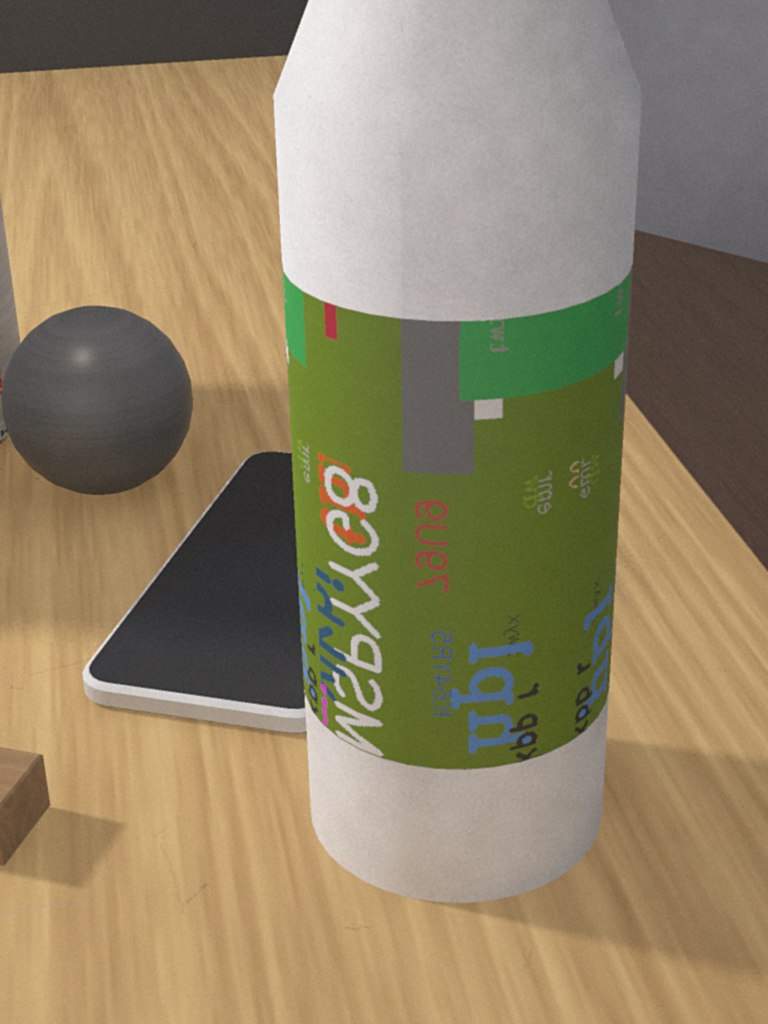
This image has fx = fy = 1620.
- From the camera's point of view, is the spot at column 206, row 534 or the spot at column 31, row 189 farther away?
= spot at column 31, row 189
- So how far is the spot at column 256, row 287 from the ball at pixel column 97, row 400 in inches? A rough figure will do. Digits only.
= 9
- How much farther away does the spot at column 256, row 287 sit than the ball at pixel column 97, row 400 in inches? A rough figure will do. Digits only.
= 9
- please estimate depth for the spot at column 740, row 467
Report lengths in inches. A rough figure will do. Digits only.
= 84
- What is the depth value of the spot at column 30, row 592 in inches? A rough figure will do. Digits only.
= 21
- Tell me if the spot at column 600, row 311 is beyond 20 in from the camera. True or false?
= False
- Find the depth of the spot at column 65, row 124. Report lengths in inches. A rough figure will do. Digits only.
= 41
- How long would a straight line from the spot at column 600, row 311 to the spot at column 65, row 124 be in inches? A rough figure will do. Digits only.
= 30
